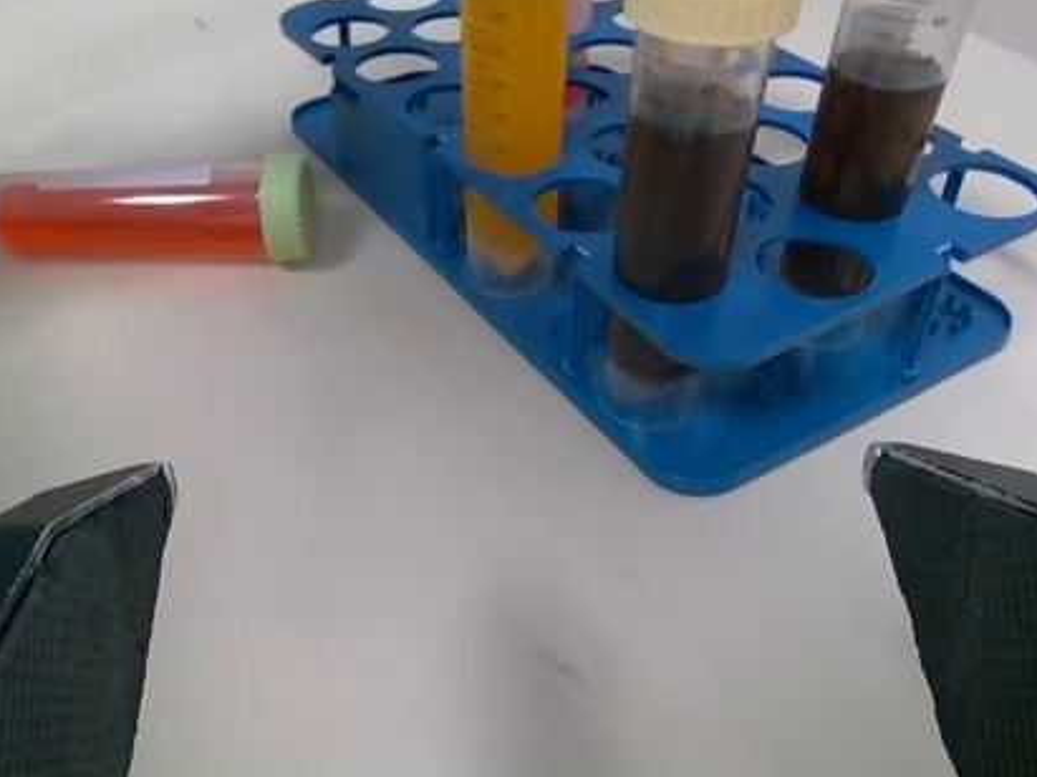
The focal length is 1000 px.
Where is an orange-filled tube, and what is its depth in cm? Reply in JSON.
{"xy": [175, 210], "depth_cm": 32.2}
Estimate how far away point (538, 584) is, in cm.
22.7
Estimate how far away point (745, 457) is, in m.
0.249
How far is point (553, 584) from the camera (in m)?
0.227
